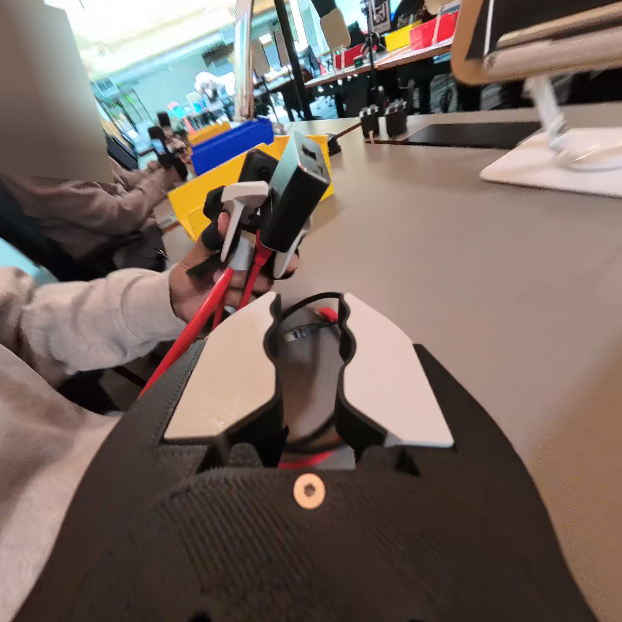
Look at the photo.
| the blue bin near (232,141) vs the black mat near (471,134) depth delta (mm) | 291 |
| shallower of the grey table near (471,286) and the switch near (296,198) | switch |
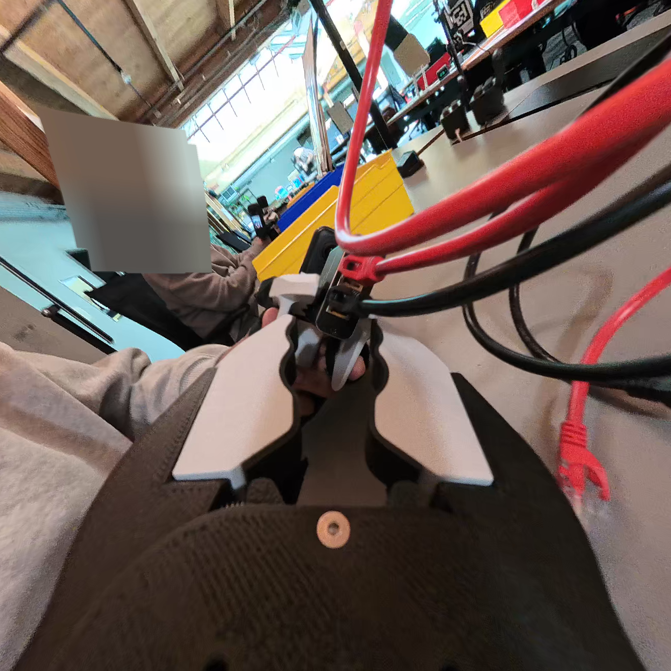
| the yellow bin near (377,197) vs the loose red plug near (577,454) depth delta (mm) | 318 |
| shallower of the spot at (655,515) and the spot at (653,285) | spot at (655,515) |
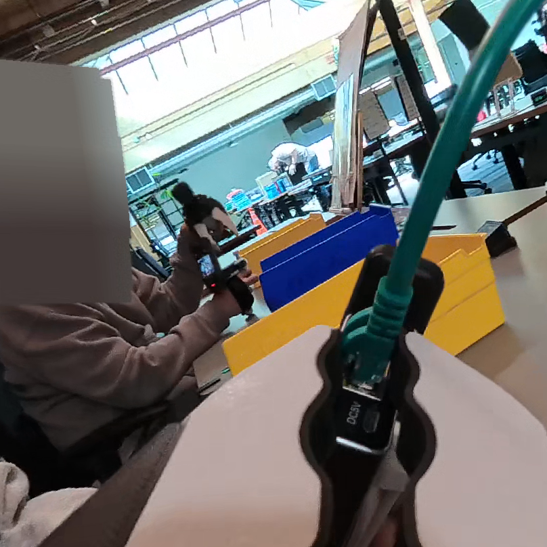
| the spot at (334,151) vs the spot at (466,376) depth delta (mm) | 1462 |
| shallower of the spot at (409,504) and the spot at (331,369) | spot at (409,504) |
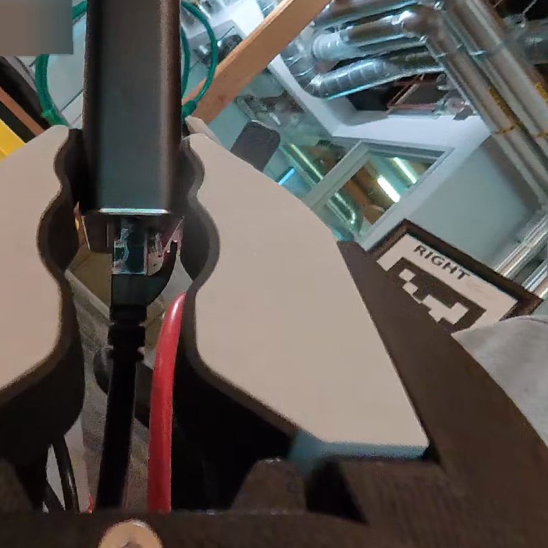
| the spot at (409,57) vs the switch near (129,90) depth delta (mm) | 3438 |
| shallower of the spot at (286,307) and the spot at (132,284) | spot at (286,307) |
